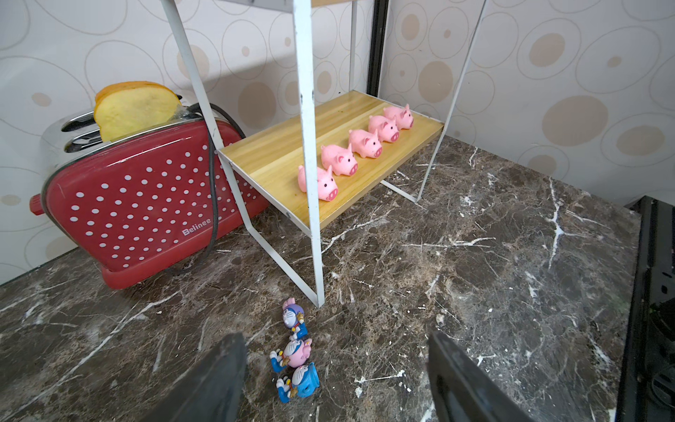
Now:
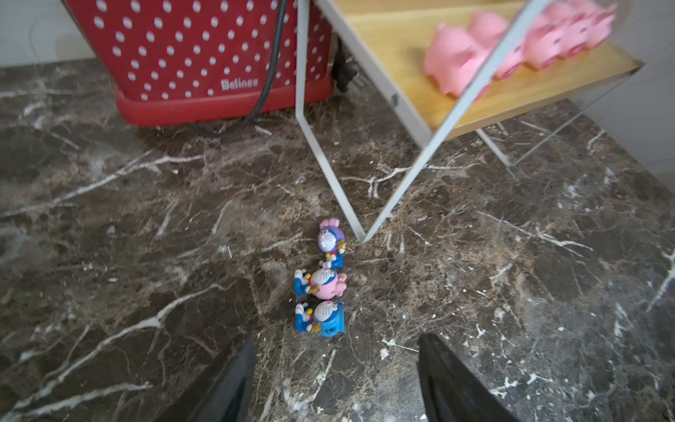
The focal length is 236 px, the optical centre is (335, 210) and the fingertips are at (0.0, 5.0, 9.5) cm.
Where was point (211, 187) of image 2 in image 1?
[190, 313]
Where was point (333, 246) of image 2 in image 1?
[294, 320]
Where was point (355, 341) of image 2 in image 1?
[333, 391]
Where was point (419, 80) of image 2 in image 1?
[301, 196]
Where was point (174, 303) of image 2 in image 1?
out of view
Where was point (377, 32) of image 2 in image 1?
[272, 176]
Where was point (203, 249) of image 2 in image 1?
[194, 367]
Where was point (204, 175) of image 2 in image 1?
[183, 305]
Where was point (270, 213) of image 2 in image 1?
[242, 314]
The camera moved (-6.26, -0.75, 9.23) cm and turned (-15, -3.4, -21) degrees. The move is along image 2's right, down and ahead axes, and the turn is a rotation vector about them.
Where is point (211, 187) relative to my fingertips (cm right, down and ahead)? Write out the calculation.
Match in image 1: (190, 313)
Lens distortion: small, but non-square pixels can throw off triangulation
Depth by eye ≈ 28.0 cm
Right of the camera = (x − centre x) × depth / focal length = (211 − 335) × 28.0 / 236 = -14.7 cm
Down from the camera = (y − centre y) × depth / focal length = (187 − 210) × 28.0 / 236 = -2.7 cm
From the fingertips = (right, down, depth) − fingertips = (-14.7, -2.7, 28.0) − (0.0, 5.0, 9.5) = (-14.7, -7.7, 18.5) cm
Between the fingers? no
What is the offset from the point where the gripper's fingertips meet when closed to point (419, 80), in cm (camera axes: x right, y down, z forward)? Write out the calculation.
Match in image 1: (301, 196)
Lens distortion: small
Without the rotation = (301, 196) rotated by (15, 3.4, 21) degrees = (333, 124)
Parallax in x = 333 − 419 = -86 px
Pixels from centre = 333 − 335 = -2 px
Depth = (focal length × move right − pixels from centre × move ahead) / parallax = (236 × (-6.26) − (-2) × 9.23) / (-86) = (-1477.36 − (-18.46)) / (-86) = -1458.9 / (-86) = 17.0 cm
Right of the camera ≈ 6.1 cm
Down from the camera ≈ -8.8 cm
From the fingertips = (right, down, depth) − fingertips = (6.1, -8.8, 17.0) − (0.0, 5.0, 9.5) = (6.1, -13.8, 7.5) cm
Between the fingers? no
